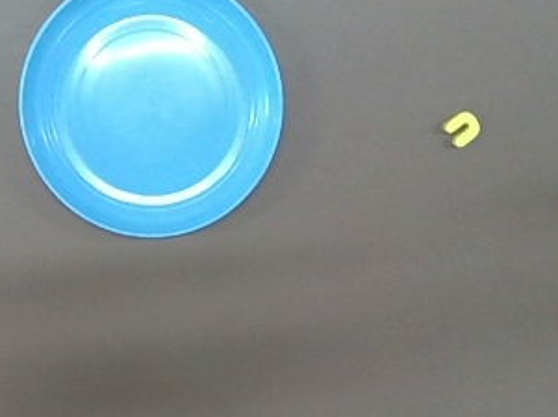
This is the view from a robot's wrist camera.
> Can you tell how far the surface at x=453, y=143 is from the camera?
Options: 37 cm | 61 cm
61 cm
> Can you tell how far the surface at x=232, y=167 is from the camera?
Options: 92 cm | 57 cm
57 cm
> Can you tell how far the surface at x=256, y=36 is from the camera?
Options: 110 cm | 77 cm | 54 cm | 157 cm
54 cm
> Can you tell how far the surface at x=497, y=171 is from the camera?
Options: 13 cm | 62 cm | 29 cm
62 cm
> Can you tell how far the surface at x=310, y=176 is from the camera?
Options: 59 cm | 28 cm
59 cm
> Can you tell how far the surface at x=65, y=165 is from the camera?
Options: 54 cm | 38 cm
54 cm
> Find the real distance, not the image one, between the surface at x=310, y=176 and the surface at x=497, y=171.
Options: 9 cm | 15 cm
15 cm
> Depth reading at the surface at x=88, y=414?
Options: 39 cm | 89 cm | 59 cm | 134 cm
59 cm
